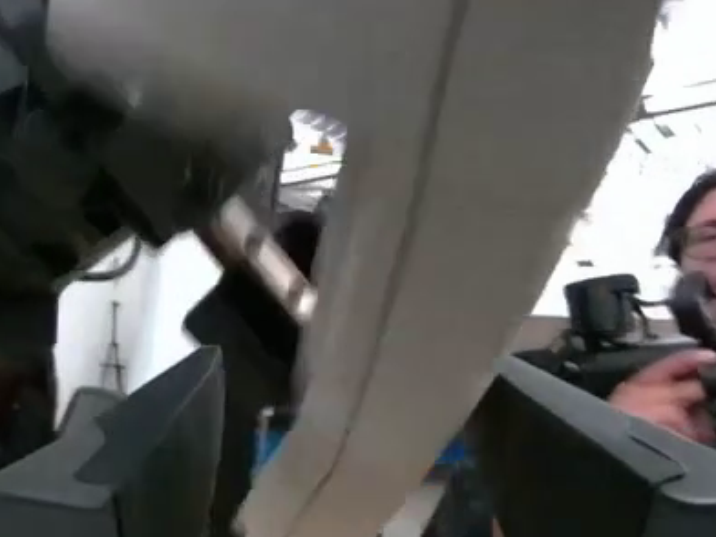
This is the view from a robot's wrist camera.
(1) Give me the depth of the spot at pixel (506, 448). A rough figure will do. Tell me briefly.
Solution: The camera is 9 cm from the spot at pixel (506, 448).
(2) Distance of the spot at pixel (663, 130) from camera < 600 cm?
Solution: yes
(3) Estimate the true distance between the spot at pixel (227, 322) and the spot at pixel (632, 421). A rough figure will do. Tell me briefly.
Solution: I'd say 14 cm.
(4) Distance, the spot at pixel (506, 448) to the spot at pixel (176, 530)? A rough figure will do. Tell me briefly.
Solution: About 5 cm, straight-line.
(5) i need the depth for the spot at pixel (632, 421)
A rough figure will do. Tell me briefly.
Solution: 8 cm, roughly.
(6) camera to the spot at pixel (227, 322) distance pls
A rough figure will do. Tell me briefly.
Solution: The camera is 19 cm from the spot at pixel (227, 322).
